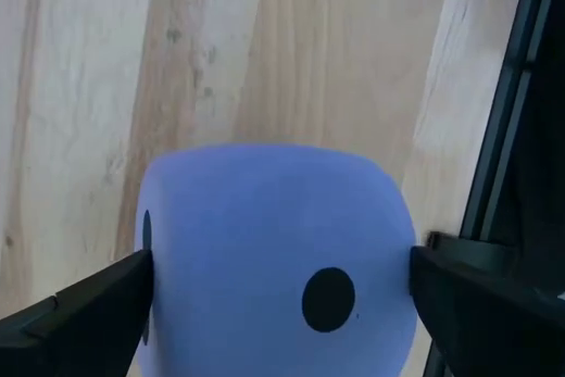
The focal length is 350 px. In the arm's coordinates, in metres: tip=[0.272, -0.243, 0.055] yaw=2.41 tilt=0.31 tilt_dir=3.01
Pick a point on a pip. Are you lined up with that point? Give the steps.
Pip: at (328, 300)
Spot straight below the gripper: (279, 260)
Gap right in the picture ≈ 0.008 m
Gap up in the picture ≈ -0.006 m
Picture right, in the arm's axes = (cos(yaw), sin(yaw)) = (cos(2.41), sin(2.41)) = (-0.744, 0.668)
Picture up, in the arm's axes = (-sin(yaw), cos(yaw)) = (-0.668, -0.744)
Move = gap right × picture right + gap up × picture up = 0.008 × (-0.744, 0.668) + (-0.006) × (-0.668, -0.744) = (-0.002, 0.010) m
Target = tip + move = (0.272, -0.243) + (-0.002, 0.010) = (0.270, -0.233) m
Length of the move = √((-0.002)² + 0.010²) = 0.010 m
Lined up (within 0.02 m)? 0.010 < 0.02, so yes
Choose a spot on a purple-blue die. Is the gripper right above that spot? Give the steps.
Purple-blue die: at (266, 217)
Spot straight below the gripper: (279, 260)
Gap right in the picture ≈ -0.008 m
Gap up in the picture ≈ 0.017 m
Picture right, in the arm's axes = (cos(yaw), sin(yaw)) = (cos(2.41), sin(2.41)) = (-0.744, 0.668)
Picture up, in the arm's axes = (-sin(yaw), cos(yaw)) = (-0.668, -0.744)
Move = gap right × picture right + gap up × picture up = -0.008 × (-0.744, 0.668) + 0.017 × (-0.668, -0.744) = (-0.005, -0.018) m
Target = tip + move = (0.272, -0.243) + (-0.005, -0.018) = (0.267, -0.261) m
Length of the move = √((-0.005)² + (-0.018)²) = 0.019 m
Lined up (within 0.02 m)? 0.019 < 0.02, so yes
